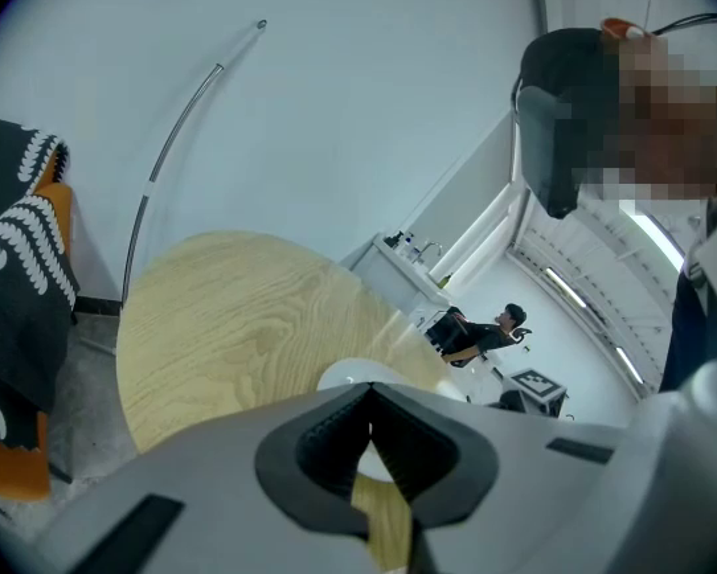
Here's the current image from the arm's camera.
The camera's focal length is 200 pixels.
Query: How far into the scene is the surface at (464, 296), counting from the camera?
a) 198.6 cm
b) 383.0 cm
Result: b
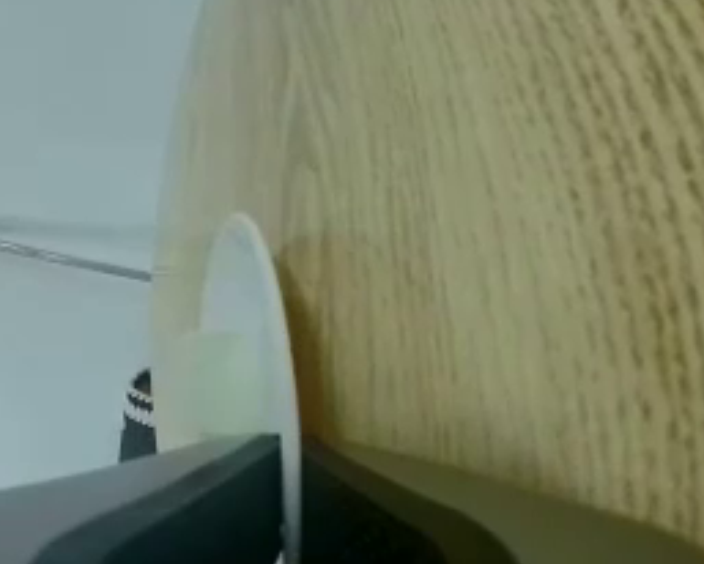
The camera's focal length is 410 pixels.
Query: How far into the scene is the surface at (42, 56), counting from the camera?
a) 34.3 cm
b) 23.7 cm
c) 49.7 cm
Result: c
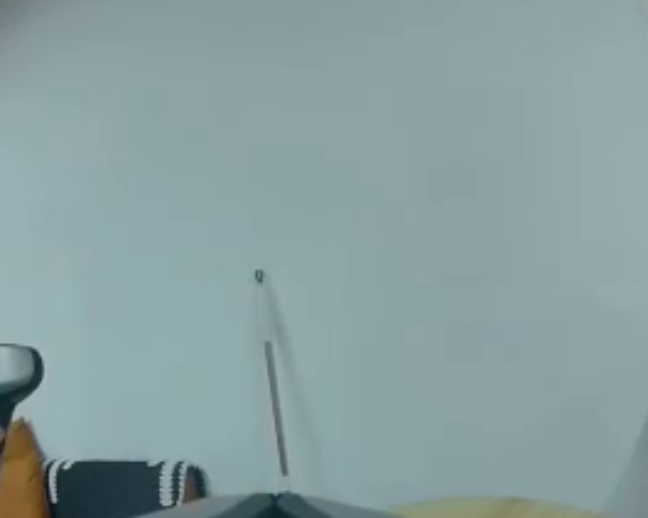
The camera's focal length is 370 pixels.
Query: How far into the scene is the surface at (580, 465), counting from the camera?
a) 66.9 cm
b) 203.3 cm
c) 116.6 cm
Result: a
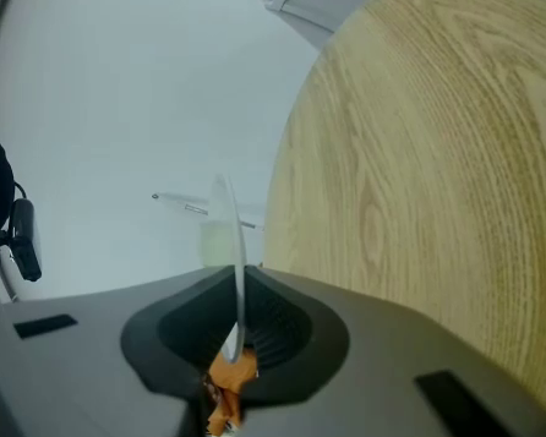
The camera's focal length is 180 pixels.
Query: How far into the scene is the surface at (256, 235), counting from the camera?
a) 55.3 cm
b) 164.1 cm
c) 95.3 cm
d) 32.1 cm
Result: c
